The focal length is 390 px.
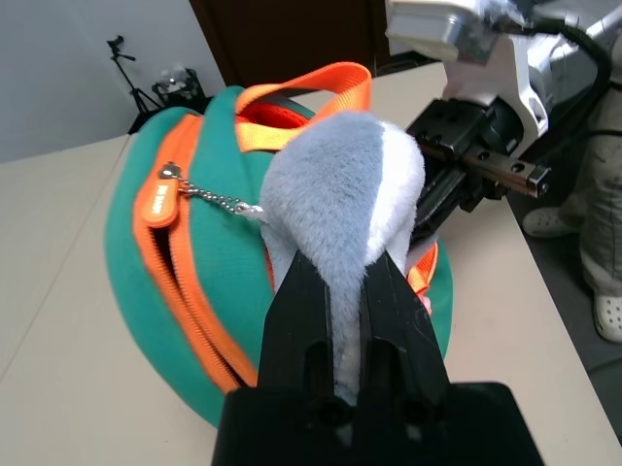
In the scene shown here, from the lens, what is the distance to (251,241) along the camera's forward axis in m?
0.168

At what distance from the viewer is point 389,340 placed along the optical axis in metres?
0.082

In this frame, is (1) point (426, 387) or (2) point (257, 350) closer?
(1) point (426, 387)

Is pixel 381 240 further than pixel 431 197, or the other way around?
pixel 431 197

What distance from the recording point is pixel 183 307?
17.3 centimetres

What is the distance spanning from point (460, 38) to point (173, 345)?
7.82 inches

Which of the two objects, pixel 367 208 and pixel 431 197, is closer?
pixel 367 208

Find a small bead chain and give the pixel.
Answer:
(216, 199)

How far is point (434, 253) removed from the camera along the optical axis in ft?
0.794

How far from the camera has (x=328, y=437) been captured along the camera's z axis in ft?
0.186

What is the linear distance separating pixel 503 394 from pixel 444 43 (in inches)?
6.55

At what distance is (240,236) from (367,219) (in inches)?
2.90

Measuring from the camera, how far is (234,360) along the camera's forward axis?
0.176 meters

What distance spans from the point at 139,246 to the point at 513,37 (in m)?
0.209

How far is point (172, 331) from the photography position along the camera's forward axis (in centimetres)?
18.1

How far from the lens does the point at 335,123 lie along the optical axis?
13.1 cm

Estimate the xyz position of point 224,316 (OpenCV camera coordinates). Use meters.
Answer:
(-0.037, 0.036, 0.167)

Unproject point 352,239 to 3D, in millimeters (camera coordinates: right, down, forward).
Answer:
(12, 1, 108)
